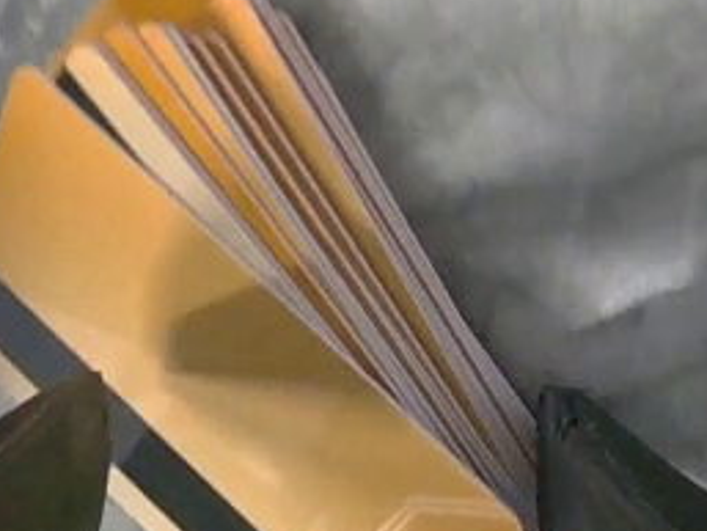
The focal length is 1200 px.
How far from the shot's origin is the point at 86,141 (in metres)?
0.148

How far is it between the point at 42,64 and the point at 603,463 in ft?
0.351

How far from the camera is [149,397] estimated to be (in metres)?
0.158

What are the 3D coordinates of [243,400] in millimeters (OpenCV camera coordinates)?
(-14, 17, 149)

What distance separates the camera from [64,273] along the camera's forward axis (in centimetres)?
16.0

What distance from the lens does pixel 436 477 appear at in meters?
0.140

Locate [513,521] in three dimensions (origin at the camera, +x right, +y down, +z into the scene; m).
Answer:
(0.019, 0.030, 0.140)

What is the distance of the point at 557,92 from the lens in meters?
0.134

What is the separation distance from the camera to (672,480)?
0.108m

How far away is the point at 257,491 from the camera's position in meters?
0.152

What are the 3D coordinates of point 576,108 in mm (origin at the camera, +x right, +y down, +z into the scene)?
(25, -18, 134)

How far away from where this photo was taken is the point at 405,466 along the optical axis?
14.2 cm

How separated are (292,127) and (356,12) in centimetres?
1.6

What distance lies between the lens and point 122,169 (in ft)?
0.480
